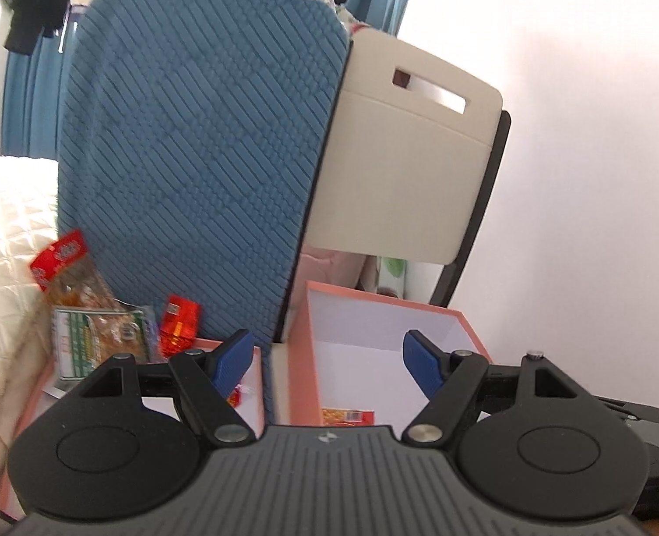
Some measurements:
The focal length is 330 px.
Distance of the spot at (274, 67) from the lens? Around 0.319m
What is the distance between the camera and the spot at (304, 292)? Around 0.486m
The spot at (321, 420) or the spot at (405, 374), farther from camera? The spot at (405, 374)
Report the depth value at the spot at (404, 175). Around 0.458m
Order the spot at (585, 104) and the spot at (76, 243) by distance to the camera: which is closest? The spot at (76, 243)
